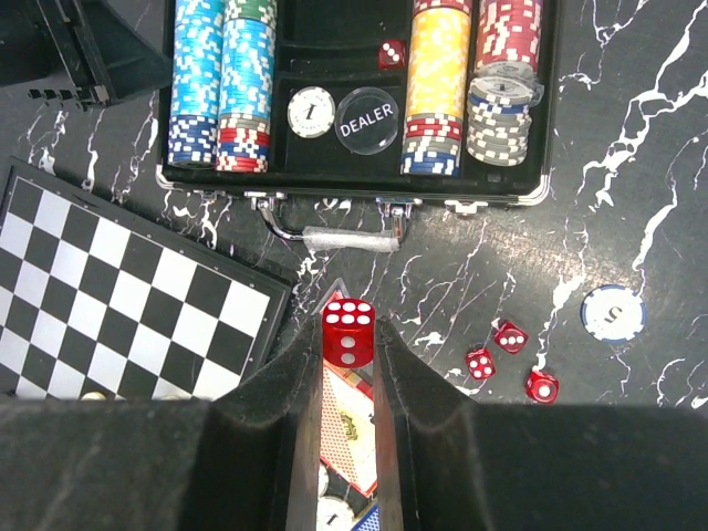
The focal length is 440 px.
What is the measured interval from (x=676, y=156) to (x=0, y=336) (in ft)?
1.956

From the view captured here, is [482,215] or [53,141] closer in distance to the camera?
[482,215]

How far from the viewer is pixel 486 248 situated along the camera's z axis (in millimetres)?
320

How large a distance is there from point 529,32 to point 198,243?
28.3 cm

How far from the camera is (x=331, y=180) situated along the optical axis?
0.305 metres

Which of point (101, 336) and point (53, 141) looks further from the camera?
point (53, 141)

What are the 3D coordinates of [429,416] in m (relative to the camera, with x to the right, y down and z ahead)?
(0.007, 0.013, 0.039)

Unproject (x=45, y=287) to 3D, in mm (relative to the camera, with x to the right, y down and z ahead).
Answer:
(-291, 16, 404)

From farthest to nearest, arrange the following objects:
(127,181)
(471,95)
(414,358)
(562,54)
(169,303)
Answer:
(127,181) > (169,303) > (562,54) > (471,95) > (414,358)

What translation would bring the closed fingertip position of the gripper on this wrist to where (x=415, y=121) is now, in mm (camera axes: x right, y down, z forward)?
(42, -118, 136)

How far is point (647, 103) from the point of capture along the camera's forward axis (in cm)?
28.9

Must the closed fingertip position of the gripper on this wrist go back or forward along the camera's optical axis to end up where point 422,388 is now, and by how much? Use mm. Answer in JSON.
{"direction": "back", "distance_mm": 64}

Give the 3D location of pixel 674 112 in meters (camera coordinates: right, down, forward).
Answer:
(0.213, -0.105, 0.285)

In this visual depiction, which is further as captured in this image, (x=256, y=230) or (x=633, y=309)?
(x=256, y=230)

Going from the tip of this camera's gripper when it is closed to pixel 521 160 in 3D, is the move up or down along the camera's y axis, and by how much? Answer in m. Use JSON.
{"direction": "up", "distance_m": 0.090}

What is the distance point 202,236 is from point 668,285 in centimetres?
36.0

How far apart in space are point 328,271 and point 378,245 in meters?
0.051

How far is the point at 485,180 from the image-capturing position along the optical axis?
0.280 metres

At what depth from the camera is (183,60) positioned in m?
0.326

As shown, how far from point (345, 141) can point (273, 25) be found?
0.333ft

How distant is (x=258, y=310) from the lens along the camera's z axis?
1.137 feet

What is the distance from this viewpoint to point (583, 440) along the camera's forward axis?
0.032 metres

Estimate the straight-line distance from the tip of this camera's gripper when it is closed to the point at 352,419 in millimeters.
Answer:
203

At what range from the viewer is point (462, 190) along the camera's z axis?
28.7 cm

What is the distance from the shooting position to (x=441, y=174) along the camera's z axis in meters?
0.282

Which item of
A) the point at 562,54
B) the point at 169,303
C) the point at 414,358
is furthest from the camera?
the point at 169,303

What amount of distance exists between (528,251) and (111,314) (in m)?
0.354
